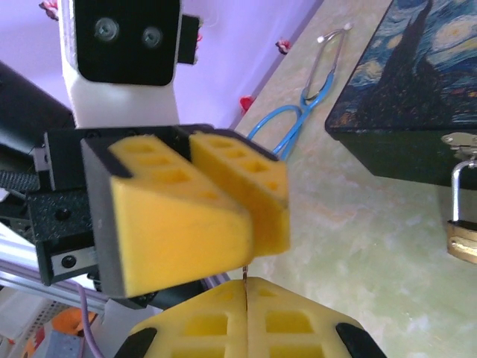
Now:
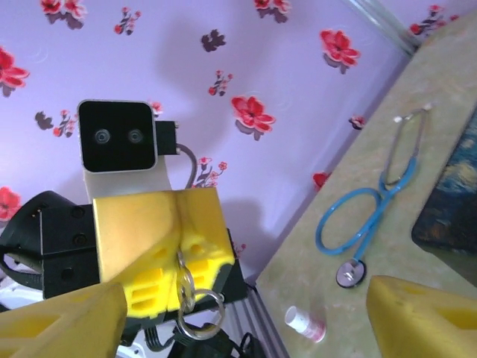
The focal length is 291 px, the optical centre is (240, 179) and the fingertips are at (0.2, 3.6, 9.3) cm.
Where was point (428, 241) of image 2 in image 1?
[338, 127]
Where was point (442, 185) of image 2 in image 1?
[353, 81]
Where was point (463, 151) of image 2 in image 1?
[373, 51]
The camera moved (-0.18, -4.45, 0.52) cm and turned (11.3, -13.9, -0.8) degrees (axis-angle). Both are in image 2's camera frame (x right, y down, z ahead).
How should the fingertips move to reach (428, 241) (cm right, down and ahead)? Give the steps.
Same point in image 1: (338, 127)
Lens distortion: small
With the camera's turn undone = (338, 127) rotated by (-11.3, 13.9, 0.8) degrees = (424, 184)
Shift in y = 184 - 241 = -57 px
Pixels from centre = 184 - 179 = 5 px
Depth = (focal length * move down - pixels from centre * move ahead) / shift = (291 * (-4.45) - 5 * 0.52) / (-57) = (-1294.95 - 2.6) / (-57) = -1297.55 / (-57) = 22.8 cm
Right of the camera ≈ 14.9 cm
Down from the camera ≈ 4.9 cm
From the fingertips = (right, down, depth) - fingertips = (14.9, 4.9, 22.8) - (0.2, 3.6, 9.3) = (14.7, 1.3, 13.5) cm
Is that point where the fingertips would close? no
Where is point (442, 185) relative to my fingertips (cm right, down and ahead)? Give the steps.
Same point in image 1: (353, 81)
Lens distortion: small
With the camera's turn undone = (353, 81) rotated by (-11.3, 13.9, 0.8) degrees = (438, 135)
Shift in y = 135 - 185 = -50 px
Pixels from centre = 135 - 179 = -44 px
Depth = (focal length * move down - pixels from centre * move ahead) / shift = (291 * (-4.45) - (-44) * 0.52) / (-50) = (-1294.95 - (-22.88)) / (-50) = -1272.07 / (-50) = 25.4 cm
Right of the camera ≈ 17.8 cm
Down from the camera ≈ 0.5 cm
From the fingertips = (right, down, depth) - fingertips = (17.8, 0.5, 25.4) - (0.2, 3.6, 9.3) = (17.6, -3.1, 16.1) cm
Is that point where the fingertips would close? no
